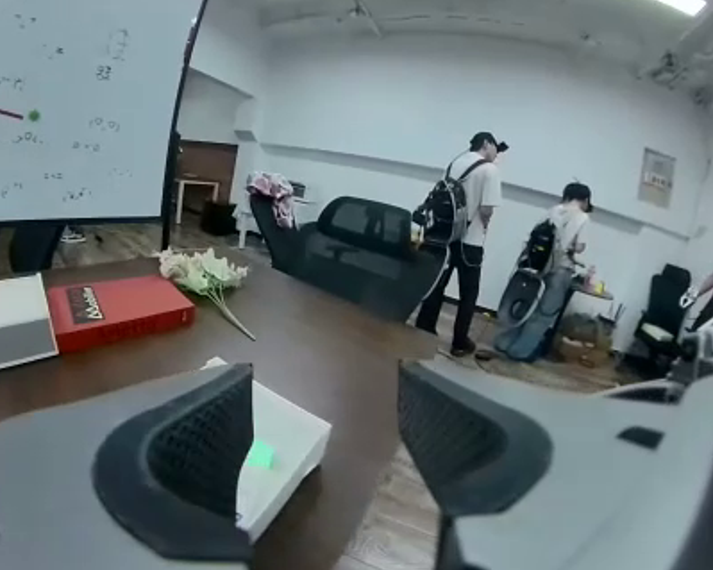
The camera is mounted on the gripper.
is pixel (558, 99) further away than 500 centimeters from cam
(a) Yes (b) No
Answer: b
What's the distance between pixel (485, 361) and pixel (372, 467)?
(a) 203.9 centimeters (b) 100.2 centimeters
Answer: a
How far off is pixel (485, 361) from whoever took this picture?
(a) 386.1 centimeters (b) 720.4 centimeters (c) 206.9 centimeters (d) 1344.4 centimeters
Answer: c
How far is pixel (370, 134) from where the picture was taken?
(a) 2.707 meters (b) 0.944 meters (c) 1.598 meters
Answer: a
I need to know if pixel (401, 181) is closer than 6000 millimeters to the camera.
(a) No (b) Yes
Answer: b
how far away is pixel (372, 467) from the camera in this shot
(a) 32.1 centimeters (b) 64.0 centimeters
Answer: a
